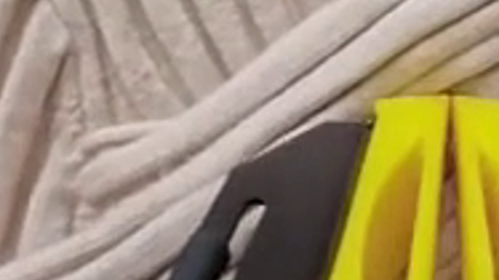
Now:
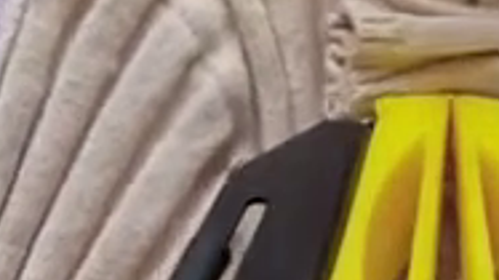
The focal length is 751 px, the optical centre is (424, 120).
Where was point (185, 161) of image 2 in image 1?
out of view
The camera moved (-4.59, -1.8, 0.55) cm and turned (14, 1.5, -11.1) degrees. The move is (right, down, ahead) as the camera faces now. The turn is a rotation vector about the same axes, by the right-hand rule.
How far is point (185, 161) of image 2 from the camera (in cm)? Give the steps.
Same point in image 1: out of view, so can't triangulate
Estimated depth ≈ 15.0 cm
